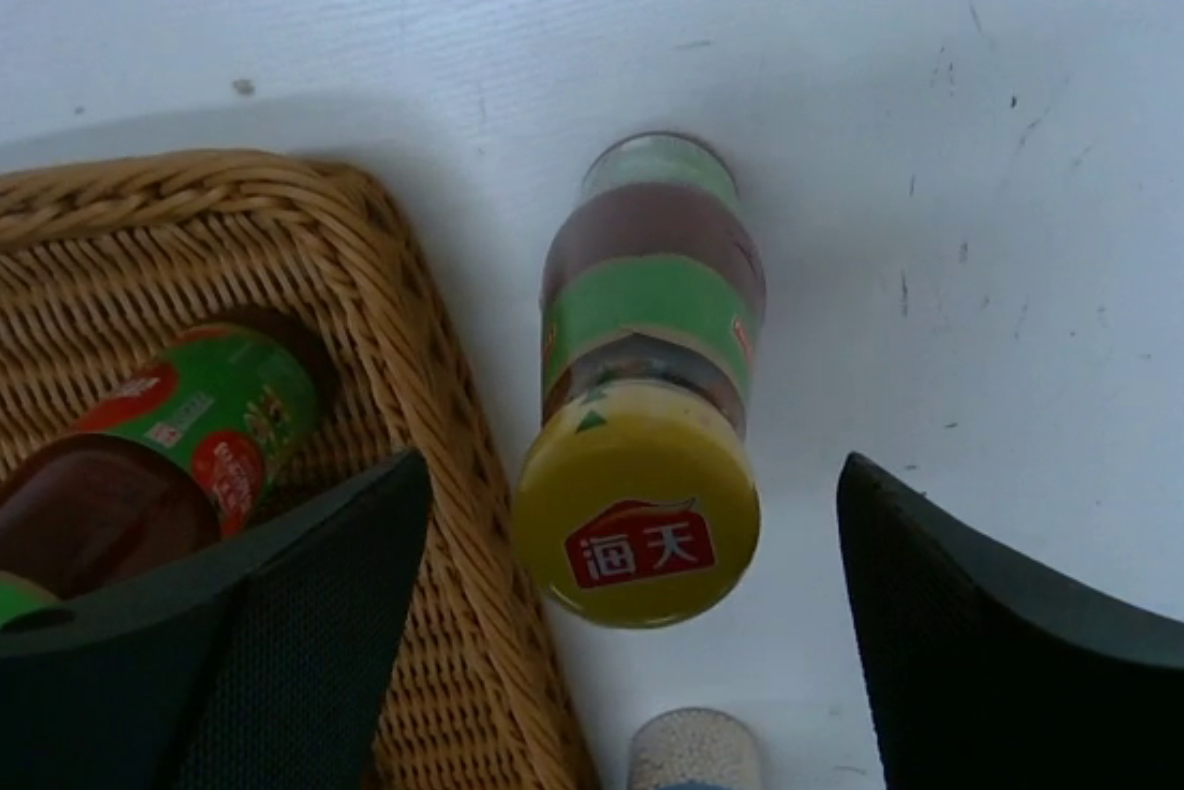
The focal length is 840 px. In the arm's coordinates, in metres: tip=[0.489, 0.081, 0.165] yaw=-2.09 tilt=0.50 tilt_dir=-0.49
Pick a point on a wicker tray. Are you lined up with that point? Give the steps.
Wicker tray: at (101, 254)
Going straight down, the gripper lands at: (632, 468)
Offset right in the image ≈ -0.186 m
Offset up in the image ≈ 0.003 m
Image right, in the arm's axes = (cos(yaw), sin(yaw)) = (cos(-2.09), sin(-2.09)) = (-0.496, -0.868)
Image up, in the arm's axes = (-sin(yaw), cos(yaw)) = (0.868, -0.496)
Move = offset right × image right + offset up × image up = -0.186 × (-0.496, -0.868) + 0.003 × (0.868, -0.496) = (0.095, 0.160) m
Target = tip + move = (0.489, 0.081) + (0.095, 0.160) = (0.584, 0.241) m
Distance to move = √(0.095² + 0.160²) = 0.186 m
Lined up (within 0.02 m)? 0.186 ≥ 0.02, so no
